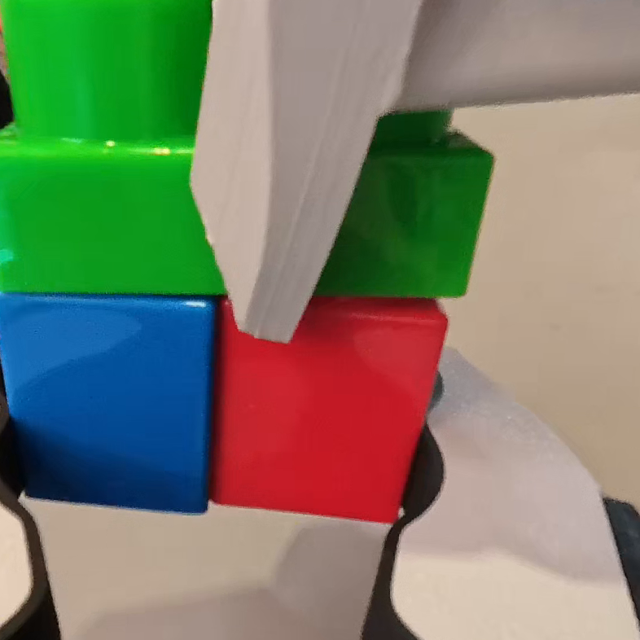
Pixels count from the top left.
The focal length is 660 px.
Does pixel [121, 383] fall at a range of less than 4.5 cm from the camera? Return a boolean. False
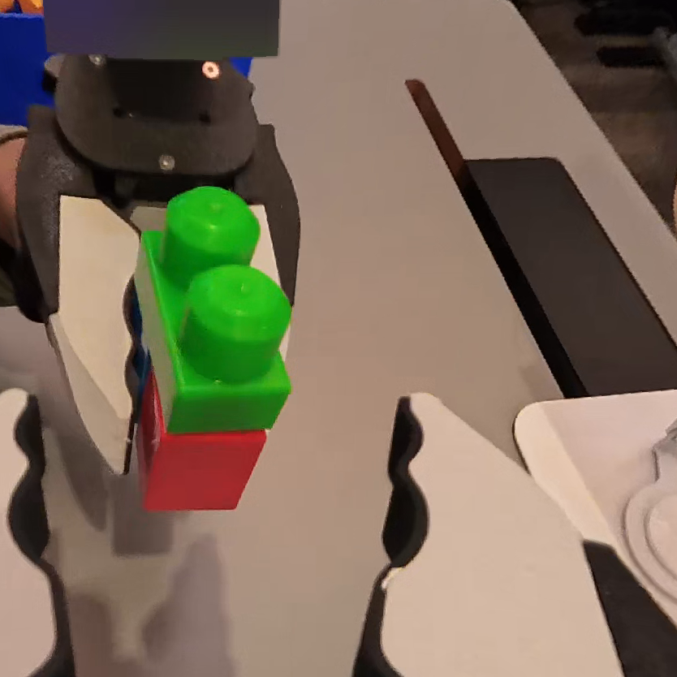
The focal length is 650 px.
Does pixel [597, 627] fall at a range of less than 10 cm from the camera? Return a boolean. True
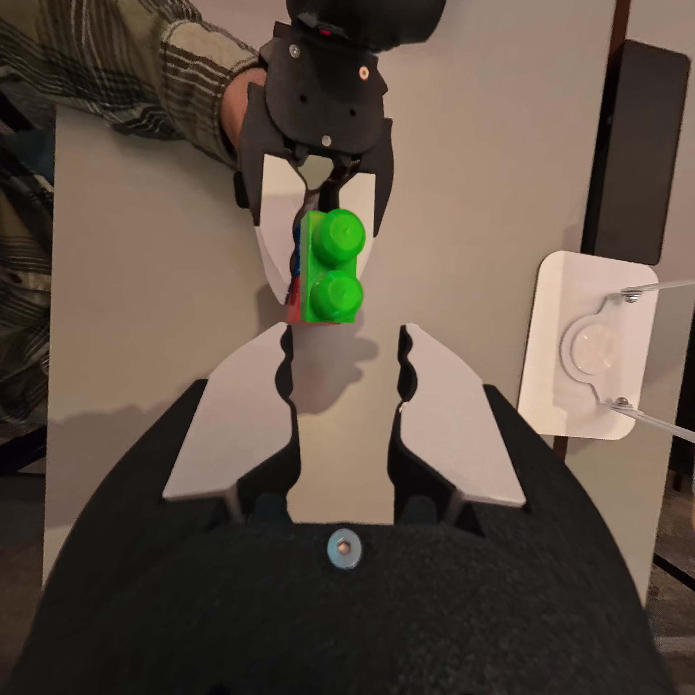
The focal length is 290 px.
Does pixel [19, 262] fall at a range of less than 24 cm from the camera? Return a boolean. False
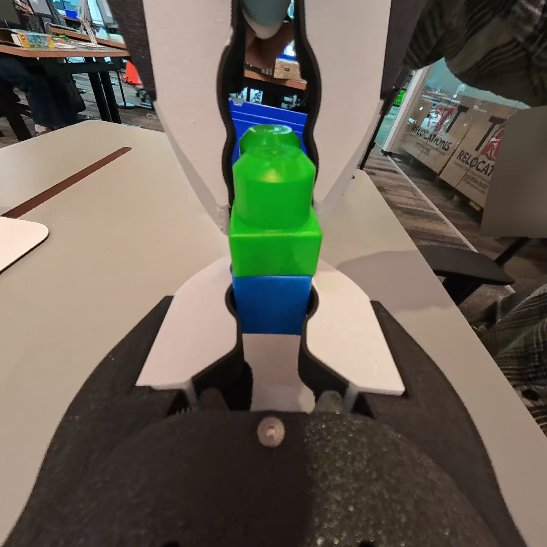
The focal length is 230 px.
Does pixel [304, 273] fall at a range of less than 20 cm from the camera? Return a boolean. True
